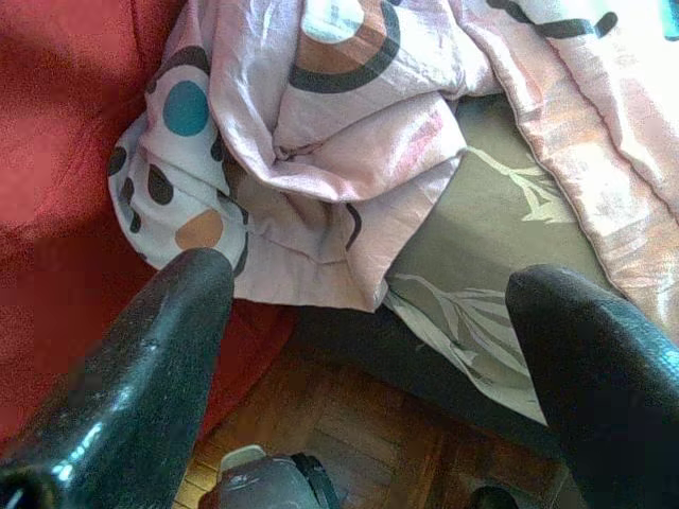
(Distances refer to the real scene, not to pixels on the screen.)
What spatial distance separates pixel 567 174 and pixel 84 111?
0.283 metres

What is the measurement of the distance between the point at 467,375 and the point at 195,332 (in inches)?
15.67

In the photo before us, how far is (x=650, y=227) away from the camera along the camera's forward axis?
0.273 meters

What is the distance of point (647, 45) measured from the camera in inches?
11.88

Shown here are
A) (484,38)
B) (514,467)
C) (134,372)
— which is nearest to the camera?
(134,372)

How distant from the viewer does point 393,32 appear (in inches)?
9.07

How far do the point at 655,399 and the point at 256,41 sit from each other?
217 millimetres

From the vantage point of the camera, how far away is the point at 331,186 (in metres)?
0.249

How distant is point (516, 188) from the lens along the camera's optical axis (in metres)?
0.284

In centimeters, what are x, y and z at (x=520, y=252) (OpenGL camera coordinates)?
(12.4, 0.2, -29.3)

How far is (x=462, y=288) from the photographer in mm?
335

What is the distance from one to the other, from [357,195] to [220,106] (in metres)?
0.089

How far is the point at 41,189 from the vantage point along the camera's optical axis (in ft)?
0.651

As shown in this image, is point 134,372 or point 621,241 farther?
point 621,241

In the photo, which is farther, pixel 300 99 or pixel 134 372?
pixel 300 99

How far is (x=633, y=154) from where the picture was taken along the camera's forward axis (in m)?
0.274

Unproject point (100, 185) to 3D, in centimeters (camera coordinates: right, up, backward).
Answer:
(-13.3, 3.9, -23.5)
